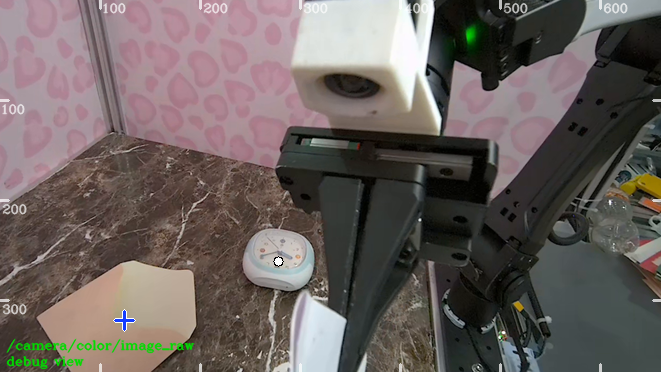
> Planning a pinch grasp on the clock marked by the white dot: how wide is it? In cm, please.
My estimate is 10.3 centimeters.
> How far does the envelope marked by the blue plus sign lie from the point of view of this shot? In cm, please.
It's about 44.9 centimeters away.
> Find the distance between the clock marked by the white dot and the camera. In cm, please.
The depth is 51.4 centimeters.
